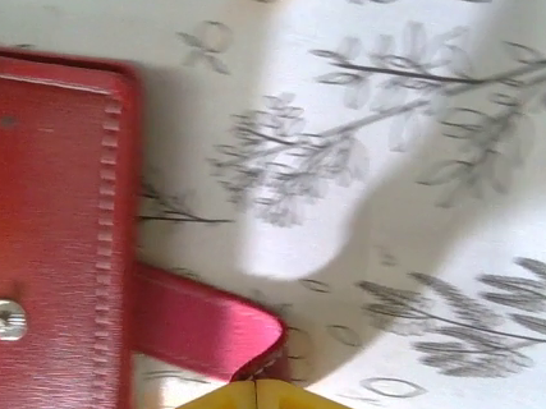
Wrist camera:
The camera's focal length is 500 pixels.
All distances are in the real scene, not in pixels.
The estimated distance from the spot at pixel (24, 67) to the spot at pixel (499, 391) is 11 cm.
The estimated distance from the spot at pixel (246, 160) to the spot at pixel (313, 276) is 3 cm.
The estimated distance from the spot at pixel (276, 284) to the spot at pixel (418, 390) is 4 cm.
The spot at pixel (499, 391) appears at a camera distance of 10 cm.
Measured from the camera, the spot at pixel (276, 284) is 10 cm away.
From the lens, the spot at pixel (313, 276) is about 10 cm away.
